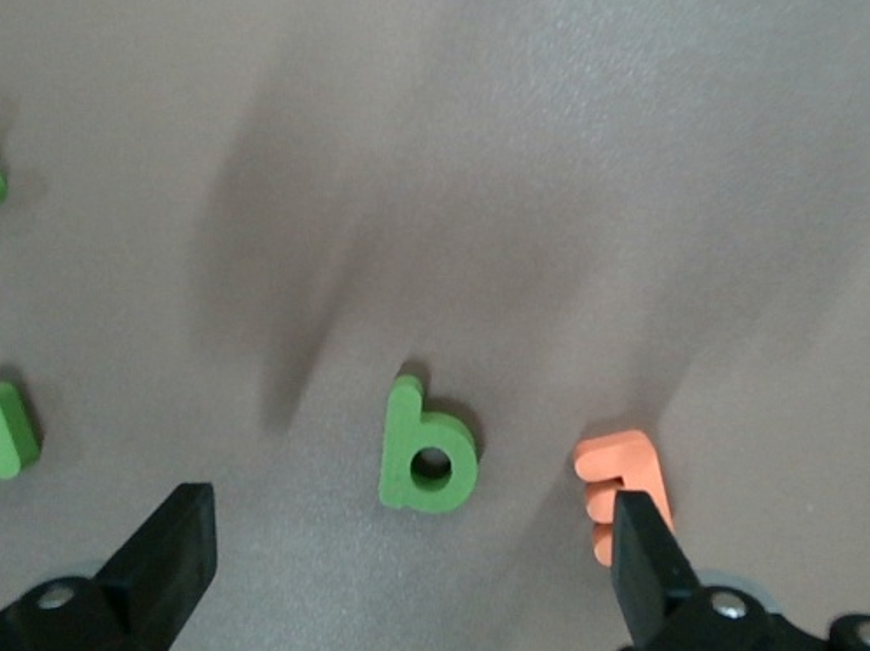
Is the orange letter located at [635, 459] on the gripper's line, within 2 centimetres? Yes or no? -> No
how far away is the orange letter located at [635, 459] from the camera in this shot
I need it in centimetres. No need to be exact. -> 17
